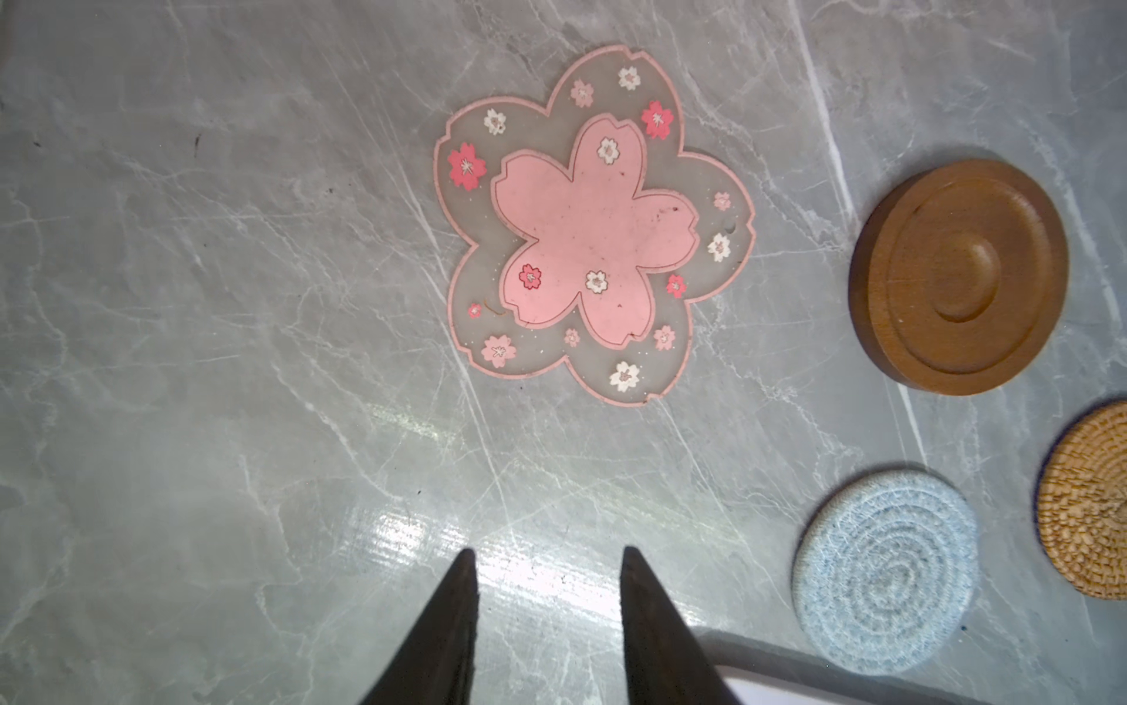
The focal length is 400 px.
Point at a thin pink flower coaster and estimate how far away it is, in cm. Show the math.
Position in the image: (604, 221)
Edges: (448, 300), (735, 177)
Apparent size = sqrt((735 - 448)^2 + (300 - 177)^2) = 312 px
Real size ≈ 14.9 cm
Depth = focal length * real size / apparent size = 400 * 14.9 / 312 = 19.1 cm
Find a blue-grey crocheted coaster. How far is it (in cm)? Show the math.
Position in the image: (886, 561)
Edges: (839, 665), (933, 477)
Apparent size = sqrt((933 - 839)^2 + (665 - 477)^2) = 210 px
Real size ≈ 10.9 cm
Depth = focal length * real size / apparent size = 400 * 10.9 / 210 = 20.8 cm
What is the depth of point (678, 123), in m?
0.187
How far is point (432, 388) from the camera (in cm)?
19.0
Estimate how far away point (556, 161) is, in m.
0.184
